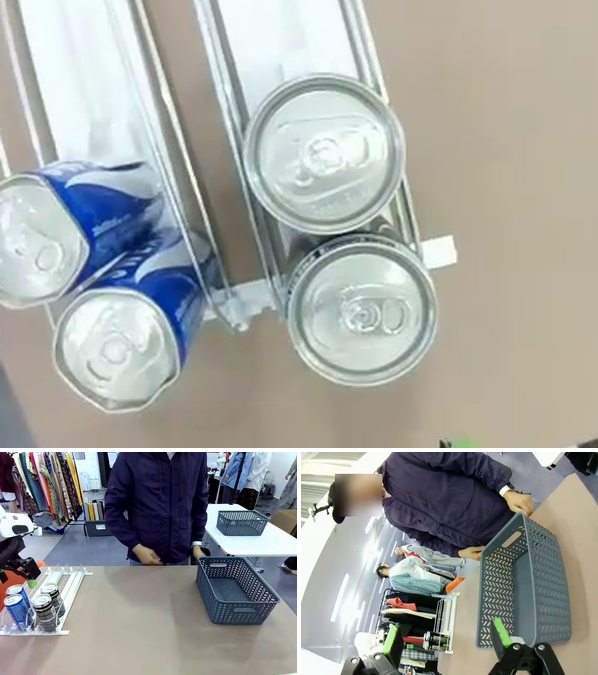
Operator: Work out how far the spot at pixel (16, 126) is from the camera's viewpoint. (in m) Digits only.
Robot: 0.350
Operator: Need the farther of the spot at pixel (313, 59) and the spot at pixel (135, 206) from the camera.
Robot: spot at pixel (313, 59)
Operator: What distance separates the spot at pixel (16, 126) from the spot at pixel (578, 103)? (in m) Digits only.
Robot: 0.347
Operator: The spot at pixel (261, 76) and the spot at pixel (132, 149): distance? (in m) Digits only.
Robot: 0.086
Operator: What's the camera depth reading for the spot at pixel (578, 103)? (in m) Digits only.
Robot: 0.347
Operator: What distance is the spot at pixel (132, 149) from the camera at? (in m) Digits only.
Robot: 0.348
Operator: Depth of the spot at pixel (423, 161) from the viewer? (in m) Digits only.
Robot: 0.353
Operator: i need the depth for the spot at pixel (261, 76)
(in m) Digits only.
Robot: 0.340
